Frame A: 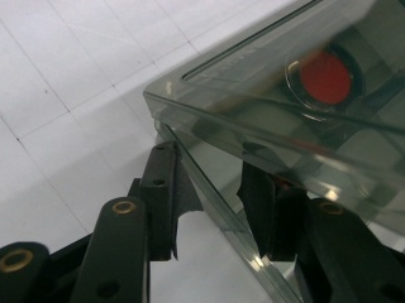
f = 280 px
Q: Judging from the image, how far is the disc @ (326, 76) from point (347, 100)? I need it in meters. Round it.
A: 0.02 metres
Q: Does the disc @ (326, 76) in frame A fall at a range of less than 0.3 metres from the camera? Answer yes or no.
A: Yes
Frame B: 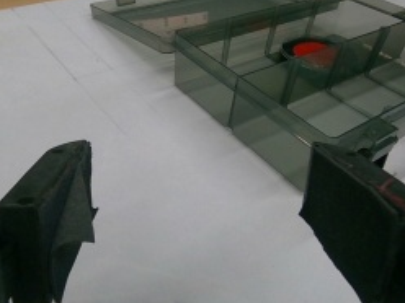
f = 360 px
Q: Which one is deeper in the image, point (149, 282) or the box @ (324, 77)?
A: The box @ (324, 77)
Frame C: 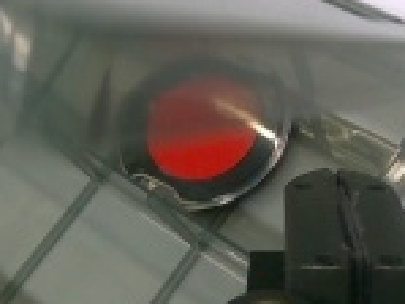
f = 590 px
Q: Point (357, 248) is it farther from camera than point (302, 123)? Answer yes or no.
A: No
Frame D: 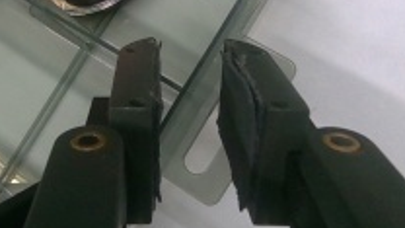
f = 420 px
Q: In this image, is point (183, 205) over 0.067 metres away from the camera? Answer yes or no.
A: Yes
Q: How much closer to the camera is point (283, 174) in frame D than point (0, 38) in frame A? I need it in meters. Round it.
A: 0.07 metres
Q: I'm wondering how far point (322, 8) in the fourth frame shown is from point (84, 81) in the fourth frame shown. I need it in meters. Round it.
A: 0.09 metres
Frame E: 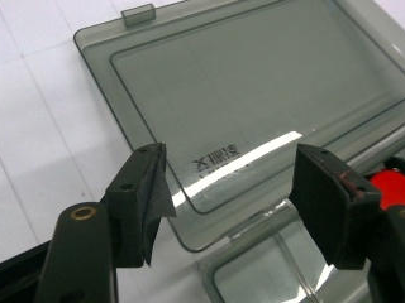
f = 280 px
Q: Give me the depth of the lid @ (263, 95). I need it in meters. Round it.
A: 0.18 metres
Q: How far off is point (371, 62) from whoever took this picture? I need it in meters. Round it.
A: 0.21 metres
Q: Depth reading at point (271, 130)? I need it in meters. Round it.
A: 0.17 metres
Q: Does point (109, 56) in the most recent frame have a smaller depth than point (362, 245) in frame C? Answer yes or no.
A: No
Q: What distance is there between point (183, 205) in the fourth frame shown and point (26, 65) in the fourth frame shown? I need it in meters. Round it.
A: 0.08 metres
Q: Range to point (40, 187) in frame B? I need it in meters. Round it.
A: 0.07 metres
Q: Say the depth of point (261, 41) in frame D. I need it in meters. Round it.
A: 0.14 metres
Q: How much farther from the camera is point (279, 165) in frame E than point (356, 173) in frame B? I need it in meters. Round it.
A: 0.08 metres
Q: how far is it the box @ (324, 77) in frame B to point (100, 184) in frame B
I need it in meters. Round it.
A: 0.18 metres
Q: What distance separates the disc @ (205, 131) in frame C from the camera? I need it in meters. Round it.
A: 0.20 metres
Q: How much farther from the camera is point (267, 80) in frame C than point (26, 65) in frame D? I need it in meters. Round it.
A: 0.04 metres
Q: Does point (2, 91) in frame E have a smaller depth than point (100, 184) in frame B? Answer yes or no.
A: Yes
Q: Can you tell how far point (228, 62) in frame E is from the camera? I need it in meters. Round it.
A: 0.18 metres
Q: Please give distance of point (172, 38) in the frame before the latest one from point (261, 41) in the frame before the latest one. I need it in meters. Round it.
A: 0.03 metres
